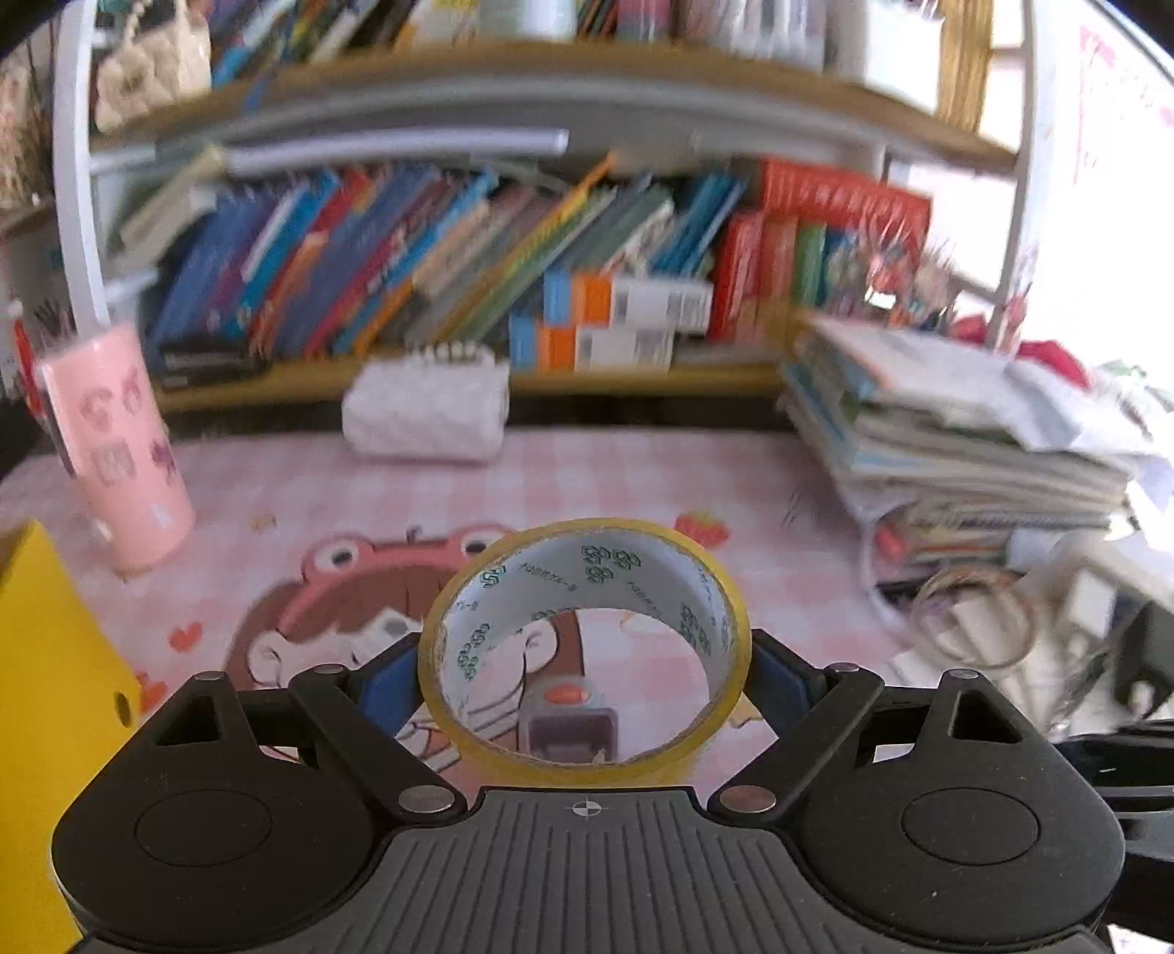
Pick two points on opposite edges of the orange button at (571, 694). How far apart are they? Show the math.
Physical size ≈ 1.7 cm
Edge pixels: (544, 694), (589, 694)
Apparent size = 589 - 544 = 45 px
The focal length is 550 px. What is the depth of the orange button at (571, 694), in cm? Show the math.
Distance = focal length · physical size / apparent size = 550 · 1.7 / 45 = 20.8 cm
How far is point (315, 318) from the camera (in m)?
0.469
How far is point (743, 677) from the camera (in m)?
0.112
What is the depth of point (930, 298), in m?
0.460
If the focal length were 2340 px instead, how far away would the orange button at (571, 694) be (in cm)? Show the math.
Distance = focal length · physical size / apparent size = 2340 · 1.7 / 45 = 88.4 cm
